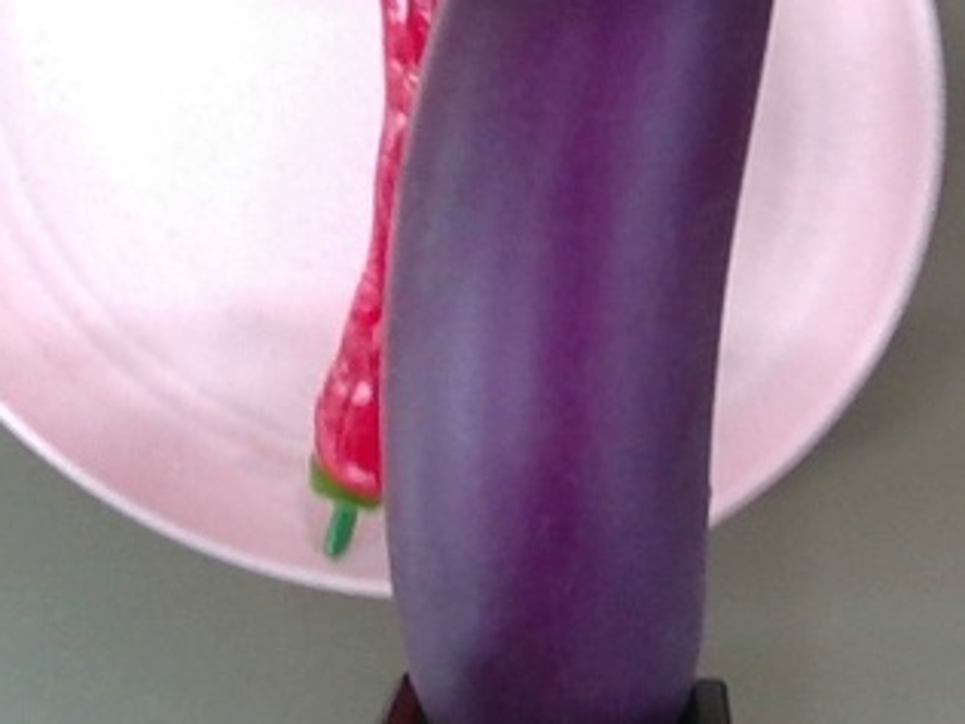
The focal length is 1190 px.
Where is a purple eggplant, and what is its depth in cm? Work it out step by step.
Pixel: (572, 178)
Endpoints: (389, 336), (717, 372)
Span in the image = √((717 − 389)² + (372 − 336)²) = 330 px
Real span ≈ 3.5 cm
Depth = focal length × real span / span in the image = 1190 × 3.5 / 330 = 12.6 cm
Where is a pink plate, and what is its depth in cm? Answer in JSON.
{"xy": [96, 10], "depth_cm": 21.8}
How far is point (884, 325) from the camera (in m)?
0.219
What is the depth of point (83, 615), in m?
0.295
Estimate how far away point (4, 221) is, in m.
0.231
